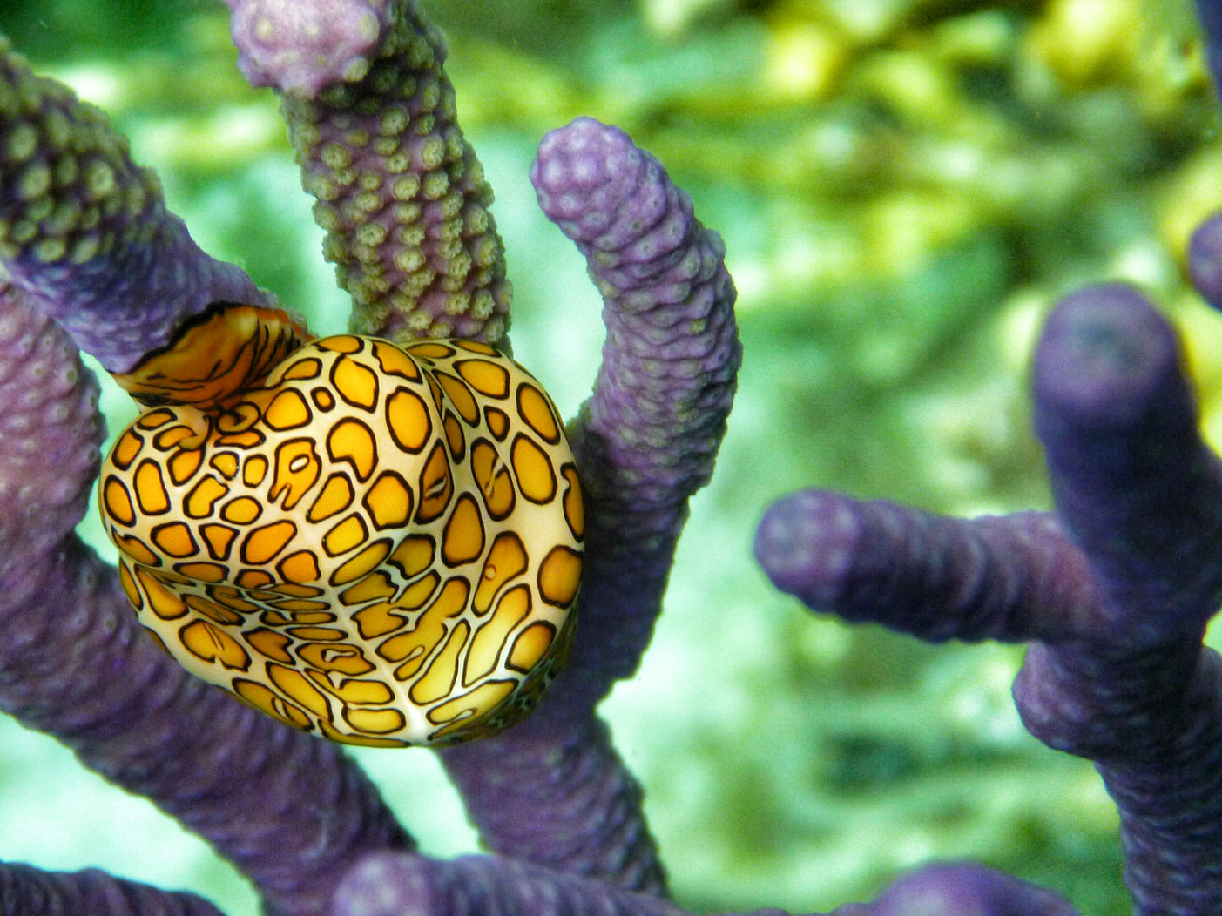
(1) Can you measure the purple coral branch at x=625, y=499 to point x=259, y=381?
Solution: 0.02 meters
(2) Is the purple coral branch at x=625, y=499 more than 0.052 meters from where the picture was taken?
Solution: yes
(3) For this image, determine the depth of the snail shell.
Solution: 0.08 meters
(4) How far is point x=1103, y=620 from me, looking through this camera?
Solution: 0.08 meters
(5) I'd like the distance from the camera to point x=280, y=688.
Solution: 0.09 meters
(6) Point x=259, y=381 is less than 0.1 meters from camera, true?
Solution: yes
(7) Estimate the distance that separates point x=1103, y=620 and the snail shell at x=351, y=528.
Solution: 0.03 meters
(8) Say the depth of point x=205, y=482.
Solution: 0.08 meters
